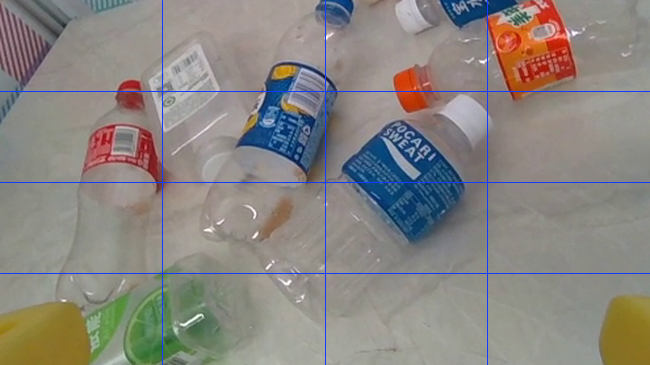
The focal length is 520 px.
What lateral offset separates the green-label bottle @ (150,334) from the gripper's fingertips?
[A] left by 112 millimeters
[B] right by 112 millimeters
A
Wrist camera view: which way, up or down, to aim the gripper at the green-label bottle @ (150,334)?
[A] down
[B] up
A
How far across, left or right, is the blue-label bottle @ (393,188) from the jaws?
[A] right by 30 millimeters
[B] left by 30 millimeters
A
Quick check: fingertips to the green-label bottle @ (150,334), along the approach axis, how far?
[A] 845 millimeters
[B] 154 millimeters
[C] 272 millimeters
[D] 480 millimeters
B
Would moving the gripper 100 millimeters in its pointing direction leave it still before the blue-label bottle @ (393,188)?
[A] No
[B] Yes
B
